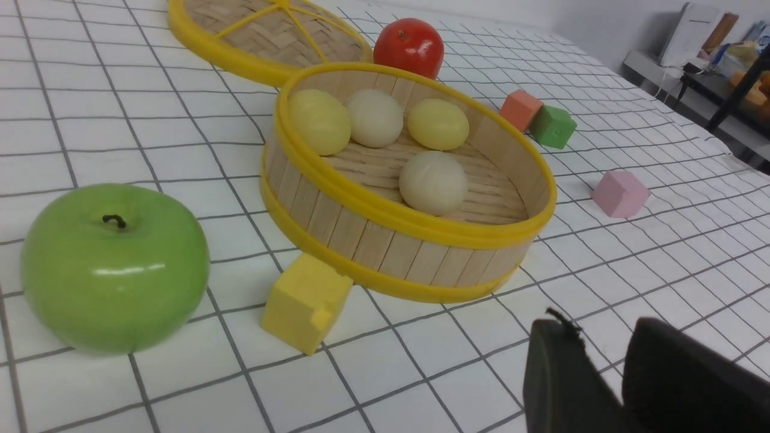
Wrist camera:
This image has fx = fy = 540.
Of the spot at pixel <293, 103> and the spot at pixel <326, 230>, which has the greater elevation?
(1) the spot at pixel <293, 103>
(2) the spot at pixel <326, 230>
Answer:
(1) the spot at pixel <293, 103>
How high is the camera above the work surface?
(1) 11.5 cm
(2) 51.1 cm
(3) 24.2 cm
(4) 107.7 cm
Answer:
(3) 24.2 cm
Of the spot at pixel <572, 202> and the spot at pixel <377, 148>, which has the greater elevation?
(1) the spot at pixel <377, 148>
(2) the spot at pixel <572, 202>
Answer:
(1) the spot at pixel <377, 148>
